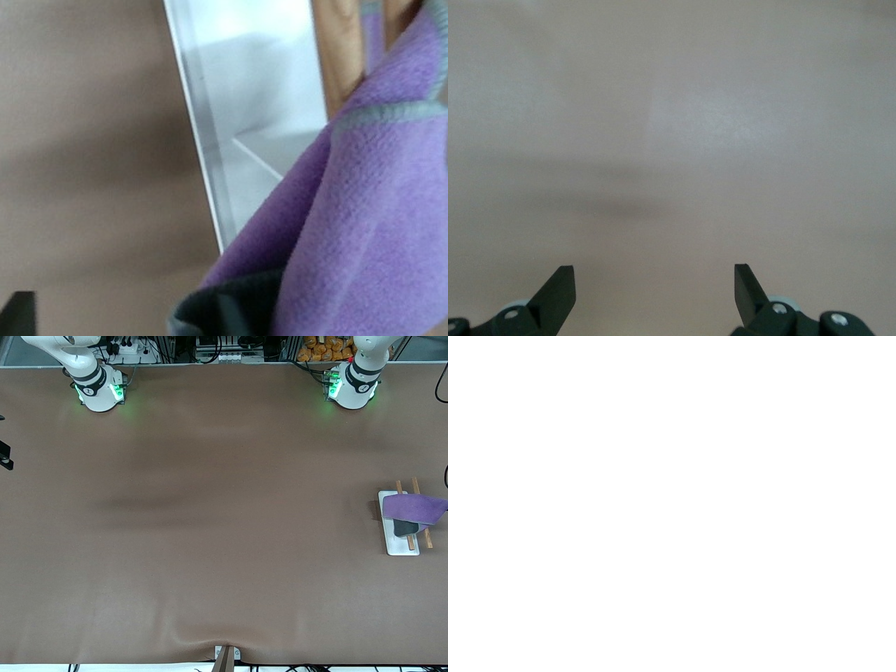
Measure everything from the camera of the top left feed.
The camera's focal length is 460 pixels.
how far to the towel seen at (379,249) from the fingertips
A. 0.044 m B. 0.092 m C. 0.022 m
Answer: B. 0.092 m
